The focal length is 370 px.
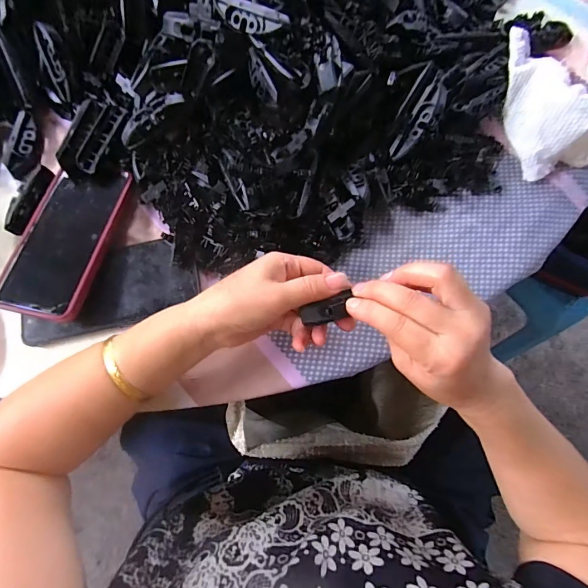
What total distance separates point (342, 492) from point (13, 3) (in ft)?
1.89

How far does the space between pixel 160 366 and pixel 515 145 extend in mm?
384

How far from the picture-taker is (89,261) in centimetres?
32.7

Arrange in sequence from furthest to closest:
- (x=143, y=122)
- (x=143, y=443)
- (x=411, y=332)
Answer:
(x=143, y=443)
(x=143, y=122)
(x=411, y=332)

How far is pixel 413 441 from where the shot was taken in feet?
1.58

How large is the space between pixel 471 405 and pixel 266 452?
0.29 metres

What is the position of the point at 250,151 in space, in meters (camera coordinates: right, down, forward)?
(-0.039, -0.126, 0.331)

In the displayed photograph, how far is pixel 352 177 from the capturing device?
342mm

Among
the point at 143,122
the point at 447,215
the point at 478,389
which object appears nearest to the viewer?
the point at 478,389

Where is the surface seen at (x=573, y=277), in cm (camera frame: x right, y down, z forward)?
(46.3, -2.6, 62.9)

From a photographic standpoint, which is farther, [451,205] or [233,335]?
[451,205]

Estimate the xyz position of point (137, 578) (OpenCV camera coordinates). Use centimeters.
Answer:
(-10.4, 18.9, 23.6)

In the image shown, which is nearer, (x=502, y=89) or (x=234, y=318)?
(x=234, y=318)

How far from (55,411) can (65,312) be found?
0.09 m

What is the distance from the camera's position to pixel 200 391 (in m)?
0.33

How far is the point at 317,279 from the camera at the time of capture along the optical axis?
10.65 inches

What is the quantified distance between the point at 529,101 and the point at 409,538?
1.346ft

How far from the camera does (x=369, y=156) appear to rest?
0.35 m

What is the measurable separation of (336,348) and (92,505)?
40.05 inches

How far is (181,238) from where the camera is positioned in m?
0.34

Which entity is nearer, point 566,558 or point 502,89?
point 566,558

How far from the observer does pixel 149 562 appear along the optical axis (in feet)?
0.84

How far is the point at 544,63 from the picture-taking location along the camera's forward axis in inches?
13.58
